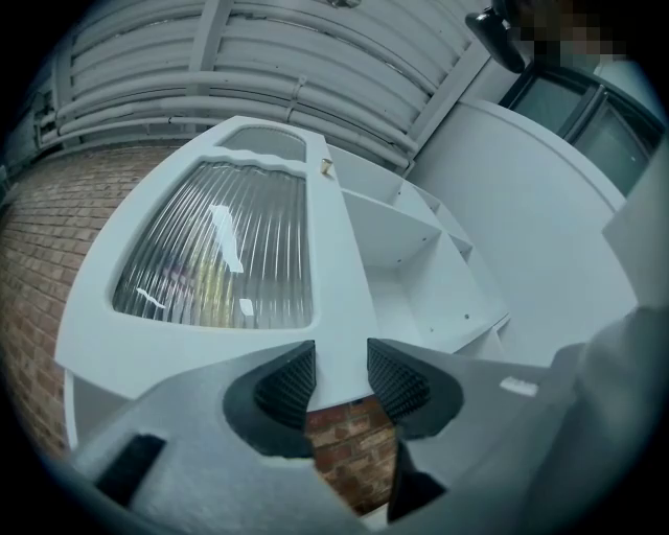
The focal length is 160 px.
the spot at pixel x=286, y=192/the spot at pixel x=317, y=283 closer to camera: spot at pixel x=317, y=283
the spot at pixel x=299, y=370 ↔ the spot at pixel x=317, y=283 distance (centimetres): 7
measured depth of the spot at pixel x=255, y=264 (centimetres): 13
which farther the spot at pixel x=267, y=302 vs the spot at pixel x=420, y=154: spot at pixel x=420, y=154
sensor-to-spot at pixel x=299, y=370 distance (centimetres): 8
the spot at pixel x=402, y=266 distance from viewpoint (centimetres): 59
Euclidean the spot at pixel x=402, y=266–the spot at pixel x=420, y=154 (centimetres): 139
